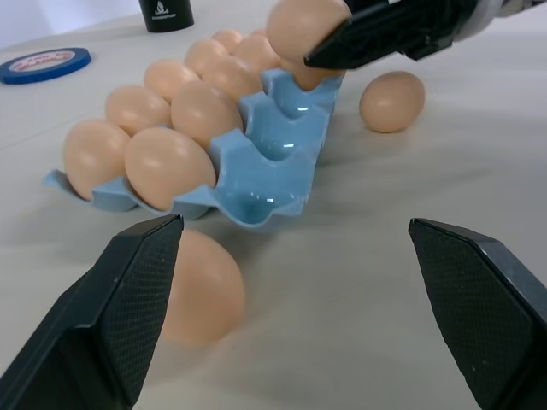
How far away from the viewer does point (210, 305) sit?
4.73 inches

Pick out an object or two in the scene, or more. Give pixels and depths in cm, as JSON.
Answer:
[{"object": "egg carton", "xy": [282, 145], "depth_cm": 21.6}]

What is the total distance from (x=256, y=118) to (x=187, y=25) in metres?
0.441

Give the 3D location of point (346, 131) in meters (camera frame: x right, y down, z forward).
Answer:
(0.056, -0.057, 0.255)

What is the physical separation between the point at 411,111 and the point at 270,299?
0.163m

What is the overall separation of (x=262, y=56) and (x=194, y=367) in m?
0.230

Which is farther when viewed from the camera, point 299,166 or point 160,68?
point 160,68

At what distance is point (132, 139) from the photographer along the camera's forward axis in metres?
0.170

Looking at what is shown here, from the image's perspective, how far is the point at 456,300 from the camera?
78mm

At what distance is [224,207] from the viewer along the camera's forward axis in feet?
0.511

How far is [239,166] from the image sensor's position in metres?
0.181

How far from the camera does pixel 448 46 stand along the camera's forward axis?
192 millimetres

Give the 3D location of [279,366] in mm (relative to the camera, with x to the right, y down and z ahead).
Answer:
(2, 59, 123)

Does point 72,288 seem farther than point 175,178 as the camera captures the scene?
No

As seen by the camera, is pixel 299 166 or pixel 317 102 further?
pixel 317 102

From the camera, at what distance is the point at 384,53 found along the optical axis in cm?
18.9

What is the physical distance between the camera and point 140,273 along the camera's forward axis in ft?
0.233

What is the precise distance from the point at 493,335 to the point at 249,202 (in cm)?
13.0
